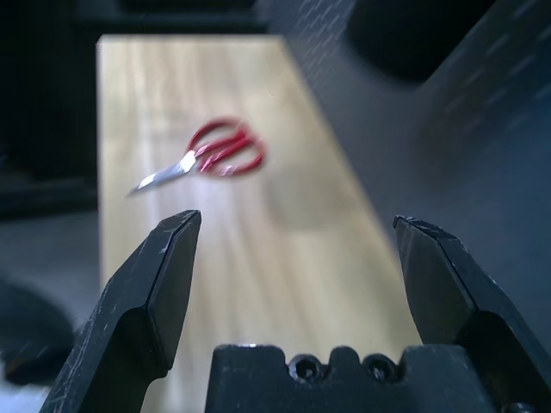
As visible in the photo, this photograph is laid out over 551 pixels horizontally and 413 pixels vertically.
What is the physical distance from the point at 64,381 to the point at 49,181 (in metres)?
1.13

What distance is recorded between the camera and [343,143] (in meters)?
0.44

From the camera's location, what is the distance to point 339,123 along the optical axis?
1.440 feet

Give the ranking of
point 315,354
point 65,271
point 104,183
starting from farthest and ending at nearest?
point 65,271
point 104,183
point 315,354

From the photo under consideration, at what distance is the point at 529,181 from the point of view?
0.22 m

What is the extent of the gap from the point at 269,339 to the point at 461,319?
0.771 feet

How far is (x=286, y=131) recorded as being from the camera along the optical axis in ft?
1.50

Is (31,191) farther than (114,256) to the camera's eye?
Yes

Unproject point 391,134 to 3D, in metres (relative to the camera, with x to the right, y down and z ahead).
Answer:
(0.125, -0.073, 0.348)

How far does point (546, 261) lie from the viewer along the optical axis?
0.724ft

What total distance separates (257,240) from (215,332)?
0.329ft

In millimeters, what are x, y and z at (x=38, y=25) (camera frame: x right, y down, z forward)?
(-453, -356, 667)

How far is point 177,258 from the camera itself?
10.0cm

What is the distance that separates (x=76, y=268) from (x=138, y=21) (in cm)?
62.9

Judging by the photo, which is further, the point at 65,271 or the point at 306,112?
the point at 65,271

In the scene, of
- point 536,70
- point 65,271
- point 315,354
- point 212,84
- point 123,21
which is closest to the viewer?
point 536,70

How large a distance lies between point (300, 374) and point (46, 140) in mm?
1036

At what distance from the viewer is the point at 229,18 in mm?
821

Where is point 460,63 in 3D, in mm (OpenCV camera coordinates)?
(146, -110, 259)

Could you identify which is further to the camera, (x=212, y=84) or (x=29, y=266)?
(x=29, y=266)

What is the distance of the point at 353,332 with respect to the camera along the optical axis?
31.2 centimetres

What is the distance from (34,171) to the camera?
957 millimetres

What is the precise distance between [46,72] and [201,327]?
747mm
